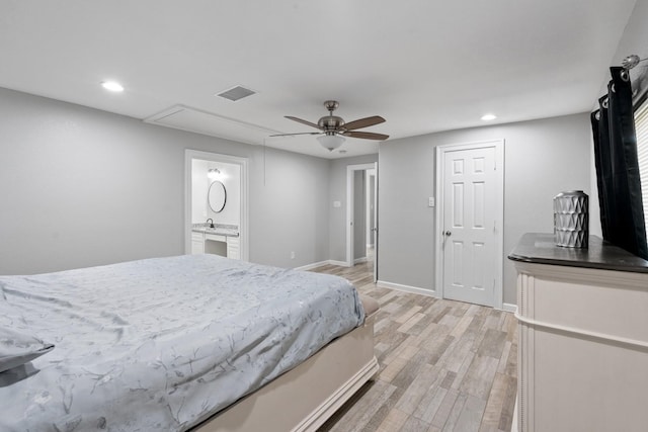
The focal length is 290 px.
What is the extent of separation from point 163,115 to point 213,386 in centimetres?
309

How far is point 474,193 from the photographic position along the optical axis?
3.85m

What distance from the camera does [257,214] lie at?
4.90 metres

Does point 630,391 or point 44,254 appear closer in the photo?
point 630,391

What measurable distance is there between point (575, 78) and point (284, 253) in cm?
448

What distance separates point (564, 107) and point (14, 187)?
5404 mm

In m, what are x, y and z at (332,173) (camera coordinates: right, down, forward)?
(0.19, -0.92, 6.28)

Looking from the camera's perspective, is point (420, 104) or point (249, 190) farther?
point (249, 190)

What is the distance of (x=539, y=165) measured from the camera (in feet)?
11.3

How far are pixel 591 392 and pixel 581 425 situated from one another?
15cm

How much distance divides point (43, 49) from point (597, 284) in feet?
11.0

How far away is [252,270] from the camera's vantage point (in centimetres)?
238

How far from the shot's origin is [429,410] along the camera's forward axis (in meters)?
1.90

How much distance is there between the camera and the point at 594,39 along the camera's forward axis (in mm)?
1835

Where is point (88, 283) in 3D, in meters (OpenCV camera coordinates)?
(-1.65, 0.47, 2.03)

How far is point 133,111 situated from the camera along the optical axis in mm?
3189

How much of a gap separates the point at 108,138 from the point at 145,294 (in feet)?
7.62

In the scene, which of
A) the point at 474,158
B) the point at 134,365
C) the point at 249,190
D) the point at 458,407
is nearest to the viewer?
the point at 134,365

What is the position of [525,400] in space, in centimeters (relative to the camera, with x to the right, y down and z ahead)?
(89, 81, 128)

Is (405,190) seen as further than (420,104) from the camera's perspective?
Yes

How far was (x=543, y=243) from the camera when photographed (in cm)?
164

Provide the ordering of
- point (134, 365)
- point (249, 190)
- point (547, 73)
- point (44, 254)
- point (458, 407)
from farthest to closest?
point (249, 190)
point (44, 254)
point (547, 73)
point (458, 407)
point (134, 365)

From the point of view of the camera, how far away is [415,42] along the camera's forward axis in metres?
1.85
